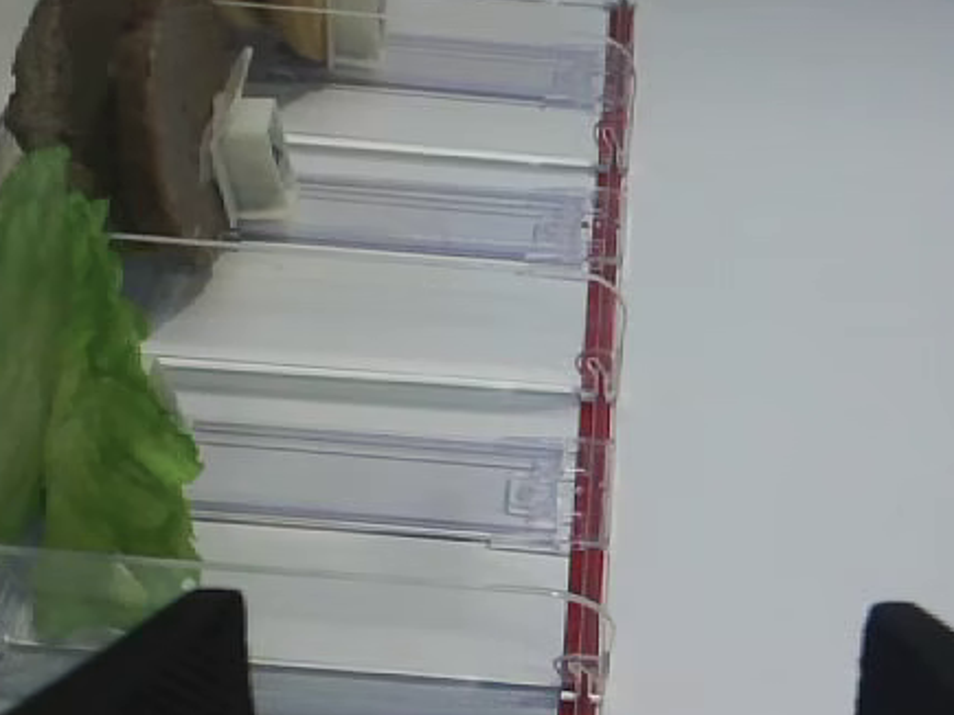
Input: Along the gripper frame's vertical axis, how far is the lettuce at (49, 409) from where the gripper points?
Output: down: 2.8 cm
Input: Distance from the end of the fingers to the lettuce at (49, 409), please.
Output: approximately 20.4 cm
